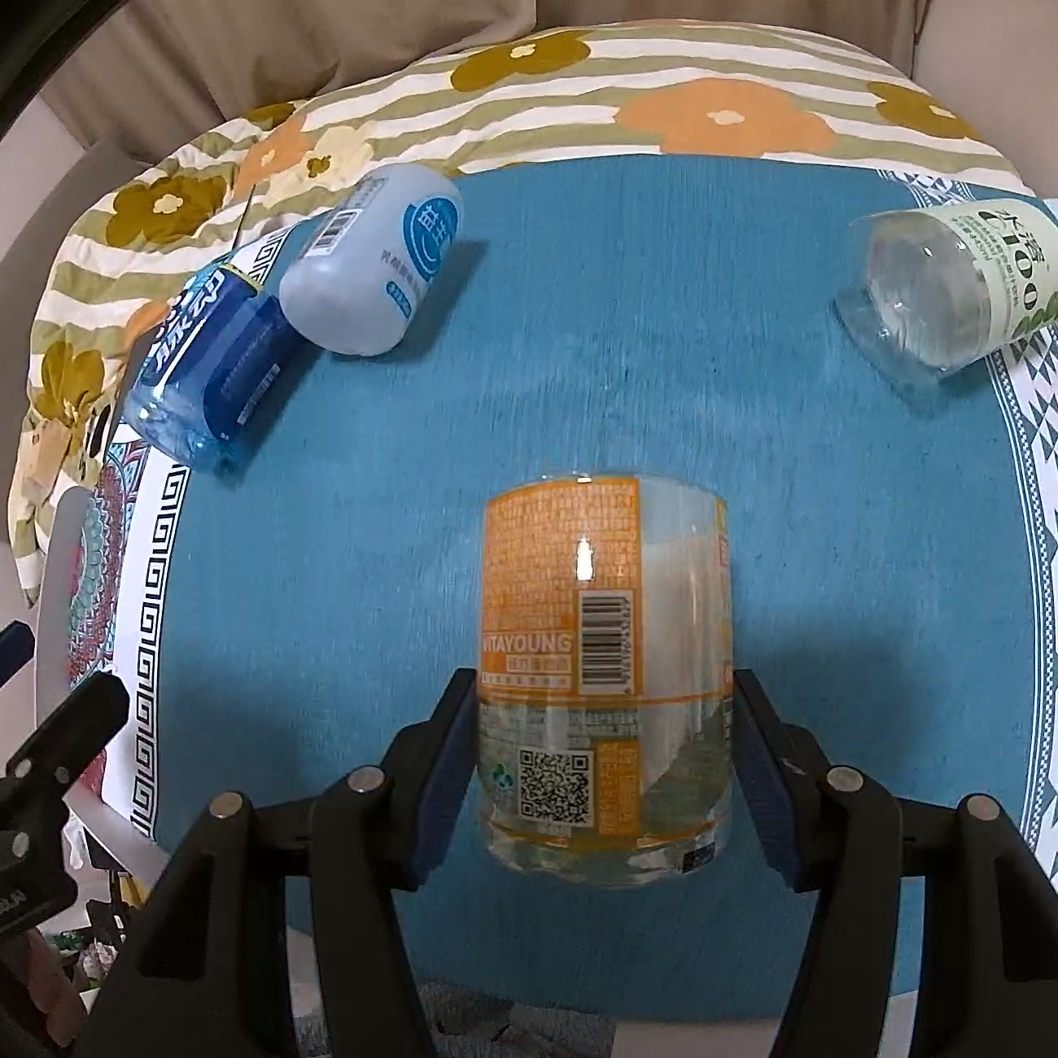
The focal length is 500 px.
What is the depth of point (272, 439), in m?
0.194
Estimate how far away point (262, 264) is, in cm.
23.7
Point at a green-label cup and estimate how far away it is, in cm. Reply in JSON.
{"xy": [966, 281], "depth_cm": 11.1}
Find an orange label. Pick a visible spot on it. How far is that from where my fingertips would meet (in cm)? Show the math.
Where the fingertips would meet: pixel (604, 692), depth ≈ 12.9 cm
Orange label: pixel (604, 660), depth ≈ 8.9 cm
Ahead = object depth - fingertip depth = 8.9 - 12.9 = -4.0 cm
Right of the fingertips ≈ 0.0 cm
Down from the fingertips ≈ -1.7 cm
Distance = sqrt(ahead^2 + right^2 + down^2) = sqrt((-4.0)^2 + 0.0^2 + (-1.7)^2) = 4.3 cm
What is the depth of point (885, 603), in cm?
14.4
